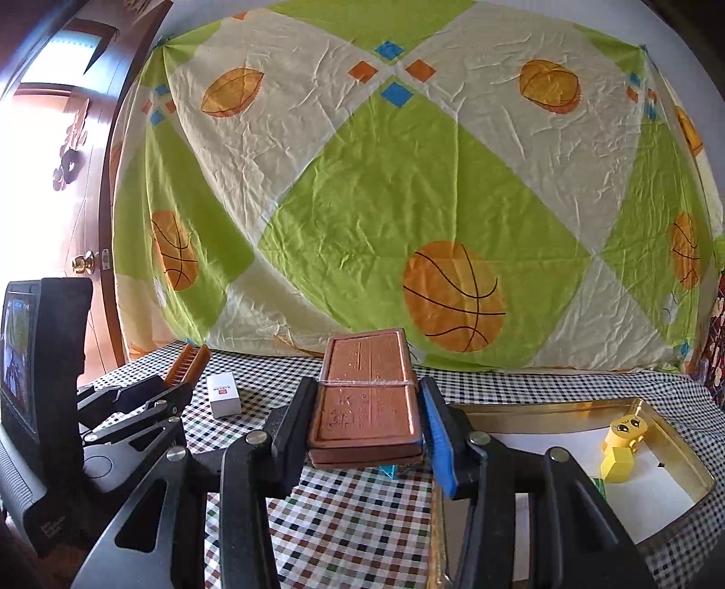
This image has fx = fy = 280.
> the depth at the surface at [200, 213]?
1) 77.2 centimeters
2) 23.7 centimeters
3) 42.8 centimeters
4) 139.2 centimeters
3)
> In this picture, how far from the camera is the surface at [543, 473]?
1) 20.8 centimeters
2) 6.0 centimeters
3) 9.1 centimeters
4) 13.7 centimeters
2)
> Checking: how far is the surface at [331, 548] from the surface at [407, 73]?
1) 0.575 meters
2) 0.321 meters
1)
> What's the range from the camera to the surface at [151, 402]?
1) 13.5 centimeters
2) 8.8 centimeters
1)
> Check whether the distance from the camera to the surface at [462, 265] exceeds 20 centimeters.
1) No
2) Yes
2)
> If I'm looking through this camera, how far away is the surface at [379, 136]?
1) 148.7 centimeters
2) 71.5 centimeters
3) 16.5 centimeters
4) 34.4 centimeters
4)
